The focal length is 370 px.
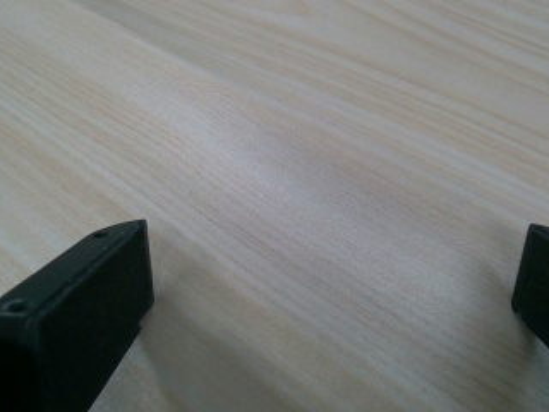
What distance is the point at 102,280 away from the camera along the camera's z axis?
67mm

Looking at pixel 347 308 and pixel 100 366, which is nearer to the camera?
pixel 100 366

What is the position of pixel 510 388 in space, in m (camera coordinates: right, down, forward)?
(0.057, 0.044, 0.086)

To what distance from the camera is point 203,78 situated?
0.439ft

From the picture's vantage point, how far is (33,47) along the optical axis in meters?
0.144

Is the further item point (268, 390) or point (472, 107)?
point (472, 107)

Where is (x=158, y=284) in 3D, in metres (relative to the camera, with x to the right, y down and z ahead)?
(-0.031, 0.021, 0.102)

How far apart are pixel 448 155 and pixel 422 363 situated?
0.063 m

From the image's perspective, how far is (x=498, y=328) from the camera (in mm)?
92

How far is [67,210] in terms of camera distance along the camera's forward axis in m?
0.112

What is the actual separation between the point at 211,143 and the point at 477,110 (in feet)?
0.295

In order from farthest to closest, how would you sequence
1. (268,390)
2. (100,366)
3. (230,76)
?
(230,76)
(268,390)
(100,366)

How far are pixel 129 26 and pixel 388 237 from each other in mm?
127

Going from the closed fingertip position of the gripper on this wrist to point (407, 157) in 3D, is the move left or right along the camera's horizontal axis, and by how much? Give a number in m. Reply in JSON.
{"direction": "right", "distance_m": 0.027}

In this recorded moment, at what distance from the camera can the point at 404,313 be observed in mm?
95

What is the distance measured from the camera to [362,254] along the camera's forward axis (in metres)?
0.102

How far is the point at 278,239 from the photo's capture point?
0.105m

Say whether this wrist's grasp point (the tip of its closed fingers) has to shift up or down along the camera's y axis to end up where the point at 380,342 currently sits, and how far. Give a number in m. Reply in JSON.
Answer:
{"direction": "down", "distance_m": 0.028}

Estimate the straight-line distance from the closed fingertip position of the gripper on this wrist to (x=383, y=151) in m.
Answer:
0.031

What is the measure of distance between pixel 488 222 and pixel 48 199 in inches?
5.10

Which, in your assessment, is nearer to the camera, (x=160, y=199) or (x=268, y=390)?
(x=268, y=390)

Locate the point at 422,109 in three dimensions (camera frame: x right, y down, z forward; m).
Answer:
(0.050, -0.033, 0.124)

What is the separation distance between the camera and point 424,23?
0.143m

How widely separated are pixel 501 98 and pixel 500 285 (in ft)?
0.221

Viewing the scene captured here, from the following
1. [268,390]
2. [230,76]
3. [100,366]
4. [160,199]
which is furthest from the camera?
[230,76]

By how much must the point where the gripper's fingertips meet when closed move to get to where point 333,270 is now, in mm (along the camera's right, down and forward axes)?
(1, 11, -11)

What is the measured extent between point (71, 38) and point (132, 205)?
0.080m
